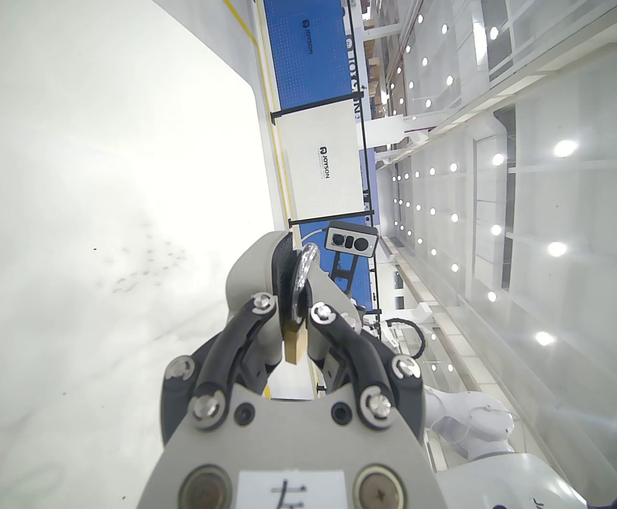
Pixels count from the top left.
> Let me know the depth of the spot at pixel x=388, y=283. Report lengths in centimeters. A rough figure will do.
668 cm
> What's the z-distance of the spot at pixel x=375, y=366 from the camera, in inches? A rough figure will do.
3 in
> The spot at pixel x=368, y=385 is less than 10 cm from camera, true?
Yes
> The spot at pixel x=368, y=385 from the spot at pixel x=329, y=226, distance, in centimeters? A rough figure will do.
24 cm
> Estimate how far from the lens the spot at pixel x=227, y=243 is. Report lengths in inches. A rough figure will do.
17 in
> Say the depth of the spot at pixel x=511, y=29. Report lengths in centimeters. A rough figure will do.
289 cm
